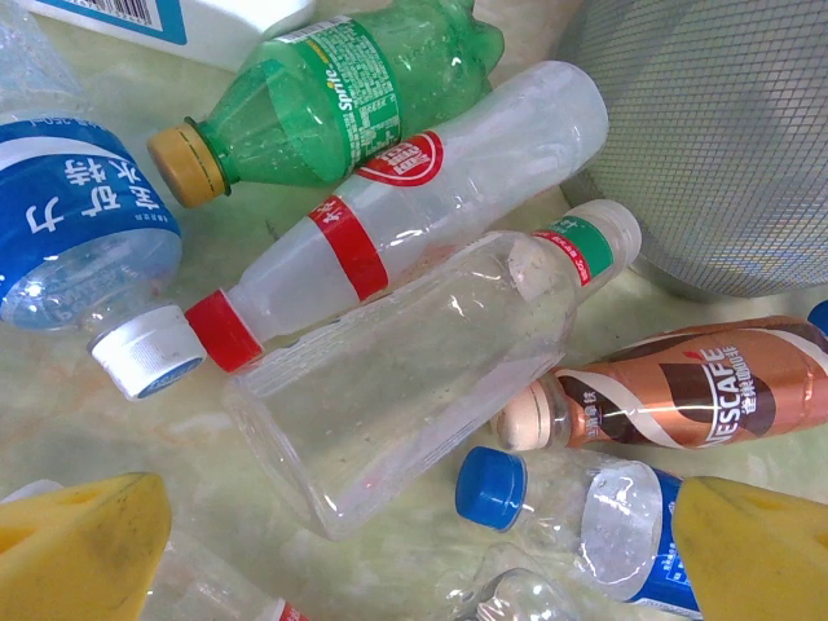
Prompt: If a scanner moves across this frame right to left, which of the green bottle seen at (326, 93) or the white cap seen at (153, 349) gets scanned earlier?
Response: the green bottle

Prompt: Sweeping the white cap seen at (153, 349) away from the green bottle seen at (326, 93) means moving it which way in the image, left or right?
Response: left

Prompt: A caption banner slides in from one edge of the photo. From which edge, bottom or top, must it come to cover the white cap seen at (153, 349) before the yellow cap seen at (188, 167)?
Response: bottom

Prompt: Suppose a fan blew on the yellow cap seen at (188, 167) from the side that faces the centre of the picture. Which way would it get pushed, left or right?
Response: left

